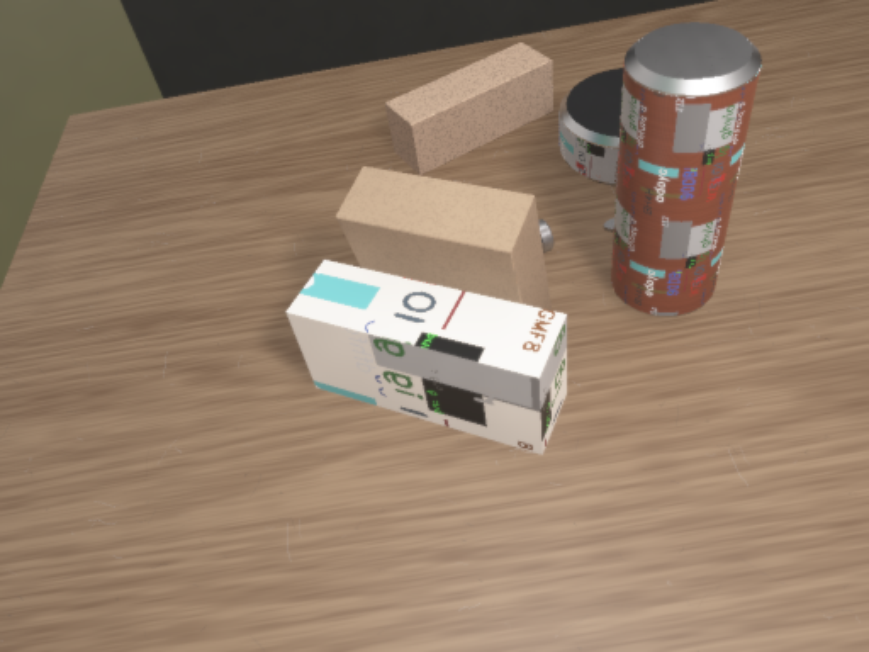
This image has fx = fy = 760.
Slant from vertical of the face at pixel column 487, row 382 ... 0 deg
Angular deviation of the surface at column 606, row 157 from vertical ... 0 deg
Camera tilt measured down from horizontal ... 47 deg
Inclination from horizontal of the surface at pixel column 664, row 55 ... 0 deg
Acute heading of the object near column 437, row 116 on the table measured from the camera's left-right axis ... 32 deg
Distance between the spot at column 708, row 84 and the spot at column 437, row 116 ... 0.213 meters
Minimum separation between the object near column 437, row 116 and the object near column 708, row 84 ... 0.142 meters
